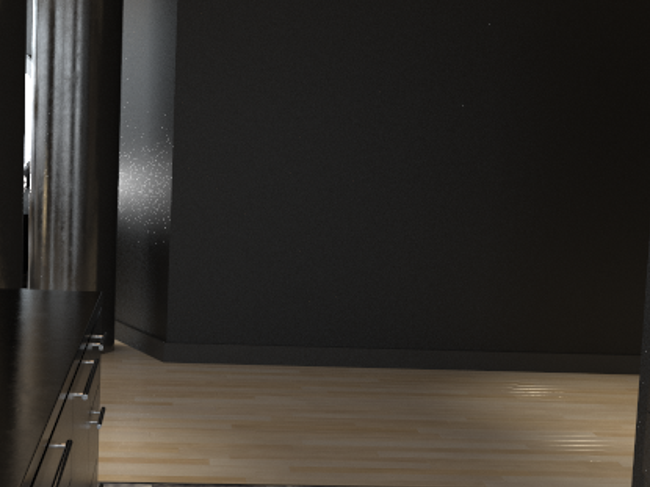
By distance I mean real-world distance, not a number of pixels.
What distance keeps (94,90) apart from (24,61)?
3.54 metres

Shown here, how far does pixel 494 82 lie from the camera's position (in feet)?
28.0

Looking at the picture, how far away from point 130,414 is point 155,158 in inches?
84.0

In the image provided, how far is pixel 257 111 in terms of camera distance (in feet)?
27.6

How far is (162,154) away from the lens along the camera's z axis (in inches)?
336

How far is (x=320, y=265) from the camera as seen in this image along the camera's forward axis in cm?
854

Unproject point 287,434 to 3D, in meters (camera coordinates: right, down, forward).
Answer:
(-0.18, 0.93, 6.72)

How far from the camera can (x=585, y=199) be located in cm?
867

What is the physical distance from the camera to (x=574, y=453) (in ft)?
21.7

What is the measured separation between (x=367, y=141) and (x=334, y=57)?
55 cm

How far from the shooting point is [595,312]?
8.75 meters

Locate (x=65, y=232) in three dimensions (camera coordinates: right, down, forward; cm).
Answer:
(-160, -7, 848)

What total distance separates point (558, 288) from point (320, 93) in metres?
1.94

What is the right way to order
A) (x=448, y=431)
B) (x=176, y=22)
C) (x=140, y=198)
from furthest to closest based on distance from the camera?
1. (x=140, y=198)
2. (x=176, y=22)
3. (x=448, y=431)

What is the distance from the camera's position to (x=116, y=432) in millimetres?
6590

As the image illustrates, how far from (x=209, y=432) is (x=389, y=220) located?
236 cm

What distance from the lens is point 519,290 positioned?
28.5ft

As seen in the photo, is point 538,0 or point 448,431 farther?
point 538,0

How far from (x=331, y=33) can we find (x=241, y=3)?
566 mm

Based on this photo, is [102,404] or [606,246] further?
[606,246]

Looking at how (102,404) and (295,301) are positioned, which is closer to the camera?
(102,404)

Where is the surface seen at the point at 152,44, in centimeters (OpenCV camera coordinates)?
(-108, -124, 866)

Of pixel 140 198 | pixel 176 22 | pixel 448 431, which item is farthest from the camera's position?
pixel 140 198
